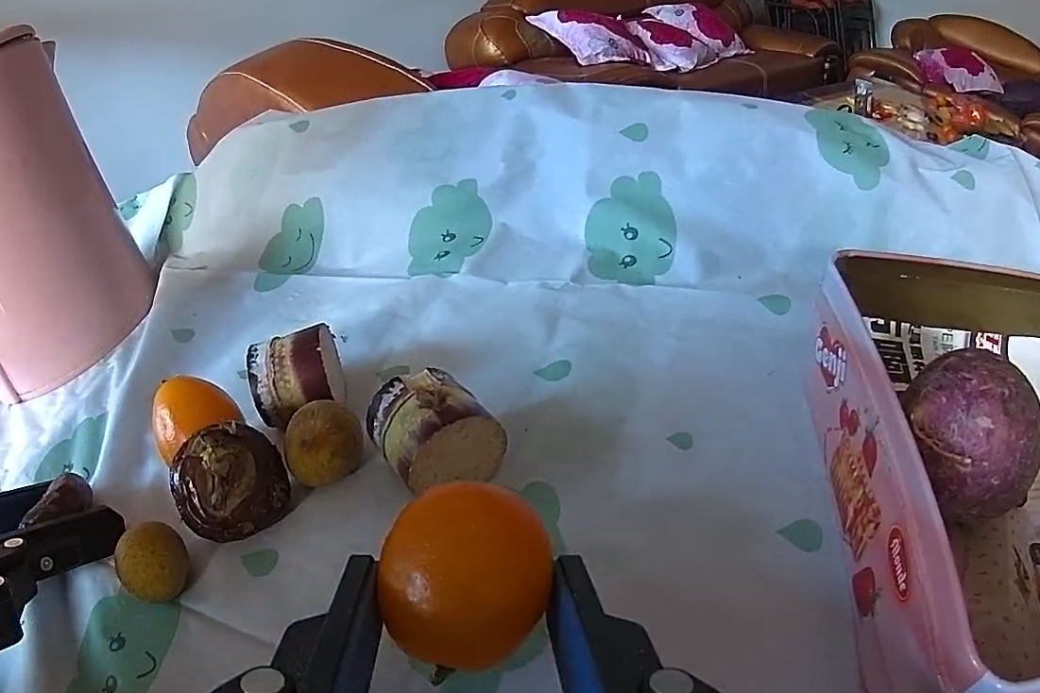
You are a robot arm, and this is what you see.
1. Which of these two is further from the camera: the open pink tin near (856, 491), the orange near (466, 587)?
The open pink tin
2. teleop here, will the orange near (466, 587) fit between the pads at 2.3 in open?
Yes
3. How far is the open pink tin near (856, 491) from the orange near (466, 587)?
~10.8 cm
